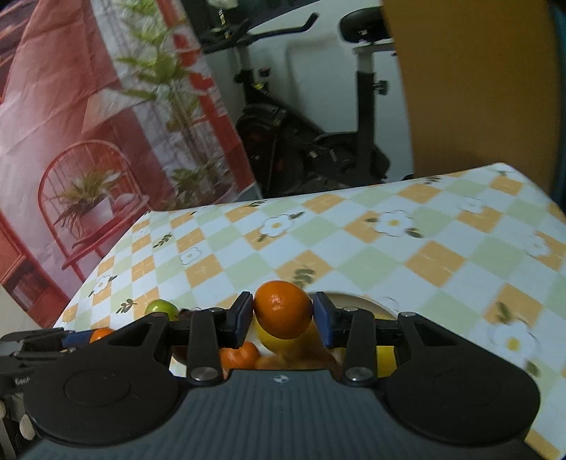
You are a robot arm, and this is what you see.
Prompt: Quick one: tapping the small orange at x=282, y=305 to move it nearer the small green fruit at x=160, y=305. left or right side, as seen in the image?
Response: Right

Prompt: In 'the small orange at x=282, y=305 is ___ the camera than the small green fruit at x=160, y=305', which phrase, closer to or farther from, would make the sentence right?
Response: Closer to

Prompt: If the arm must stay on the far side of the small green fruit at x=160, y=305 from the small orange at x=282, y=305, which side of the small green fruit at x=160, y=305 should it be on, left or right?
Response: Left

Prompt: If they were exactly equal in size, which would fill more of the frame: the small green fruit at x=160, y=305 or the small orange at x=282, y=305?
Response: The small orange

